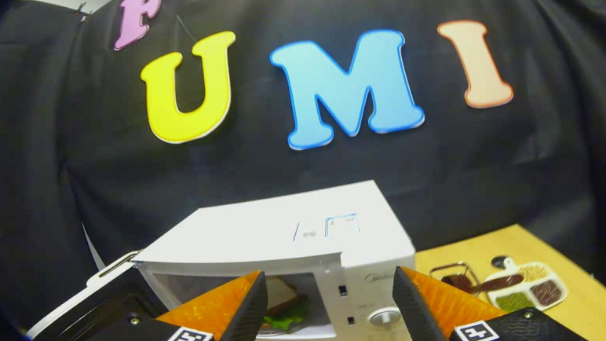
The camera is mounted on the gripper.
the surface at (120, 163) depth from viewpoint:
64.1 cm.
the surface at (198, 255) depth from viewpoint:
31.7 cm.
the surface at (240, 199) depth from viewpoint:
64.3 cm.
